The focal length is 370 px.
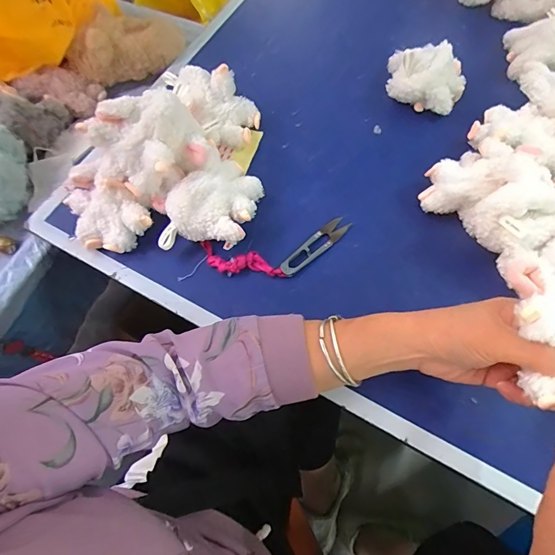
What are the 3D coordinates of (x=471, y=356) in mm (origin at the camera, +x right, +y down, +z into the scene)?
(150, 60, 286)

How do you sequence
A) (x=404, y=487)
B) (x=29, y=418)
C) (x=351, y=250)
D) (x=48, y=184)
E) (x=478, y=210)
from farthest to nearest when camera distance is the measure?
(x=404, y=487)
(x=48, y=184)
(x=351, y=250)
(x=478, y=210)
(x=29, y=418)

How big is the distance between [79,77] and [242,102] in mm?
262

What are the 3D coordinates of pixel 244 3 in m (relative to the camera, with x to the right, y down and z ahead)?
(-0.055, -0.455, 0.617)

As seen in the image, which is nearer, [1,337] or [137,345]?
[137,345]

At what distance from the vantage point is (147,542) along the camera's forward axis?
10.13 inches

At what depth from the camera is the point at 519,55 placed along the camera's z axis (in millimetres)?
515

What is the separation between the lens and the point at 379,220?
1.488 ft

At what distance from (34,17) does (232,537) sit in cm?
63.3

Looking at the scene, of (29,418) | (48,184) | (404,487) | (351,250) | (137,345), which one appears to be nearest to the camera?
(29,418)

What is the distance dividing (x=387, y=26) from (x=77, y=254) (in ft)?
1.760

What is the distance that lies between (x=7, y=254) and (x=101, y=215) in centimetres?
15.9

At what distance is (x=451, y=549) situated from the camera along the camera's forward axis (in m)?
0.502

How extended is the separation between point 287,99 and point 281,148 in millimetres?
86

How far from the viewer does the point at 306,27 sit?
1.958 ft

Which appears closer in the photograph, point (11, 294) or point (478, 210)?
point (478, 210)

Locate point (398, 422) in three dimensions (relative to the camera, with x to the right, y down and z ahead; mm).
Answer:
(119, 142, 365)

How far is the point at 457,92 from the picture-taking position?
50.5 cm

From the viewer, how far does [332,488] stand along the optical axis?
660 mm

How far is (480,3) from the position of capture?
57.8cm

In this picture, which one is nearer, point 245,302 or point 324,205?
point 245,302

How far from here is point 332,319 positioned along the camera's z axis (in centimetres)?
34.7

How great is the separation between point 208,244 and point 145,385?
0.596 feet
